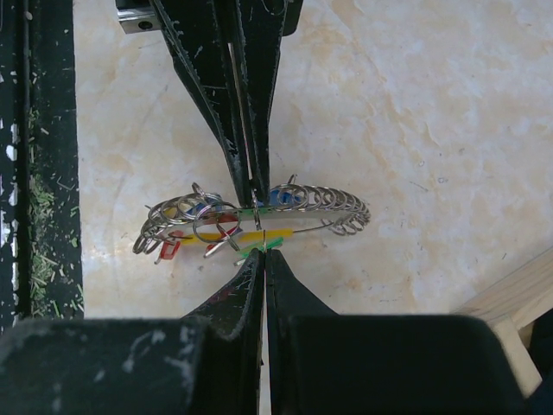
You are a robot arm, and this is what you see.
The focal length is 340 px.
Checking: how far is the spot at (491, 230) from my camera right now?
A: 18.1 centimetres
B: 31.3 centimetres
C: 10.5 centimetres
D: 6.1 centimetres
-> B: 31.3 centimetres
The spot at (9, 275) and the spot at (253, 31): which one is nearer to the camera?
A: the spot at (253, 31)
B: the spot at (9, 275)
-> A: the spot at (253, 31)
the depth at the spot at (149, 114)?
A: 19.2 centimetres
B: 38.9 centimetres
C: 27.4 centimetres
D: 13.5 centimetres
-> C: 27.4 centimetres
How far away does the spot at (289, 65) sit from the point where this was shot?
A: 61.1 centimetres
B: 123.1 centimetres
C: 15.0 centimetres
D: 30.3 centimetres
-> D: 30.3 centimetres
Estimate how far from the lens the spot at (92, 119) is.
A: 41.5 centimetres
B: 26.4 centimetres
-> B: 26.4 centimetres
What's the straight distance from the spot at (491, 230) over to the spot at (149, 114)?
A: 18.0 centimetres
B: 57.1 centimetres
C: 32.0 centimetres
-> C: 32.0 centimetres
